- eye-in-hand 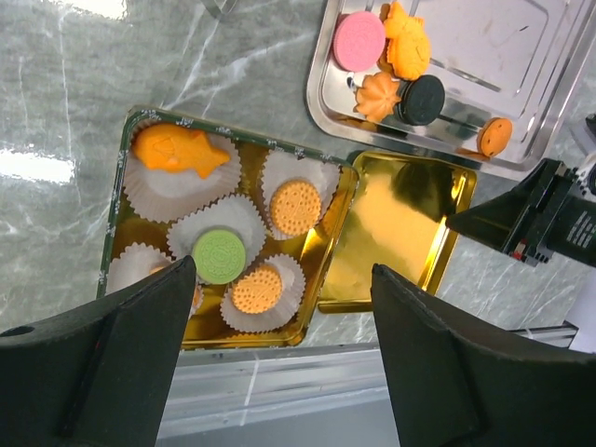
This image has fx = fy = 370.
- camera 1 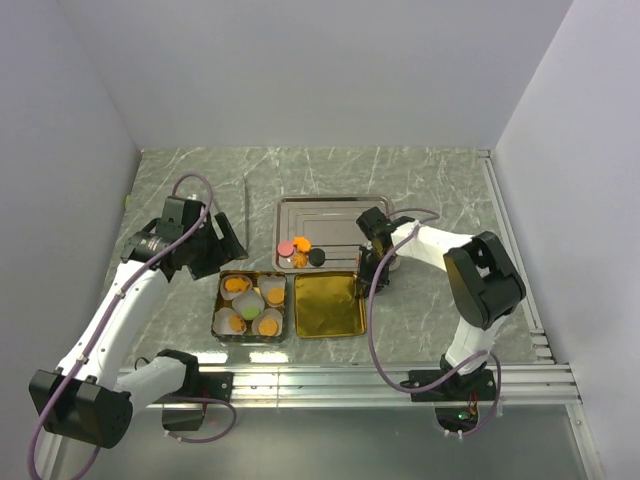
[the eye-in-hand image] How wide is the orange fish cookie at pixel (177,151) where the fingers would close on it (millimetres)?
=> 32
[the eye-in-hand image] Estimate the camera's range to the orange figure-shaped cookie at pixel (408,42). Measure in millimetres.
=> 302
